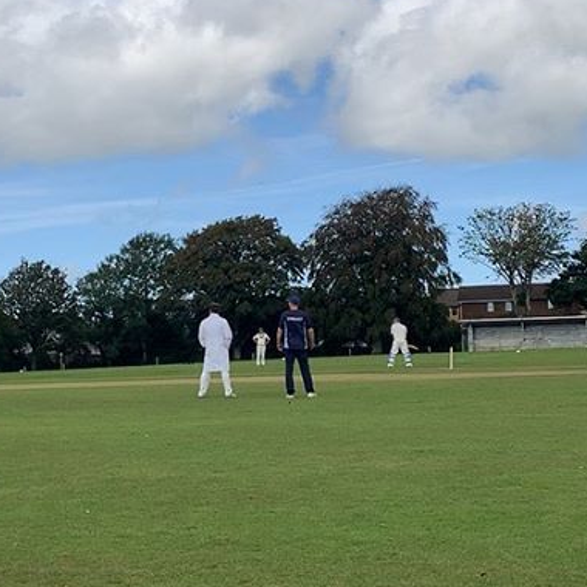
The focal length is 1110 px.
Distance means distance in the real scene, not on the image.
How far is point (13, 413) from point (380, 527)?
48.1ft

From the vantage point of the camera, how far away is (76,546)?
732 cm

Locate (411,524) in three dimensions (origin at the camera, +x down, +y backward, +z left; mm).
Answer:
(1629, -7704, -833)

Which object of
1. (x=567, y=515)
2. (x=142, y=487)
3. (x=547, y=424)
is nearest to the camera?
(x=567, y=515)

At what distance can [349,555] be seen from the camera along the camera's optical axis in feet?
22.3

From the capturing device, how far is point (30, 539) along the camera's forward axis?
7.56 metres

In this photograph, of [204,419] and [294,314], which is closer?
[204,419]

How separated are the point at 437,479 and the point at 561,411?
8.01 meters

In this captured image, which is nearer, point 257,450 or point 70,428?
point 257,450

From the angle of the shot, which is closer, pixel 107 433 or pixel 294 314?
pixel 107 433

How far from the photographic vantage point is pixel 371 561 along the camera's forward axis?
660 cm

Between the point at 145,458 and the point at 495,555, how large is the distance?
6.18 meters

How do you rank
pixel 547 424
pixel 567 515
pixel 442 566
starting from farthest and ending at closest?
pixel 547 424, pixel 567 515, pixel 442 566

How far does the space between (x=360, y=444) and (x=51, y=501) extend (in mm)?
4635

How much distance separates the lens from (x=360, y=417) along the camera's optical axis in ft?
55.4

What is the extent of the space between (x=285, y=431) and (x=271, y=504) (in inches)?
241

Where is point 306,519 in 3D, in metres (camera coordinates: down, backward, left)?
(1.65, -7.99, -0.10)

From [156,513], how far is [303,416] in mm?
9053

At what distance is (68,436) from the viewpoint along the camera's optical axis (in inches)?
602

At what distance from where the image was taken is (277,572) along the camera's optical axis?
637 centimetres

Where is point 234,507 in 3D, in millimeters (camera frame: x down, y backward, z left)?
(1679, -8612, 467)

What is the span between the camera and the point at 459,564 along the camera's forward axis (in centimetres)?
644

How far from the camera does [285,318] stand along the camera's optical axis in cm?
2177
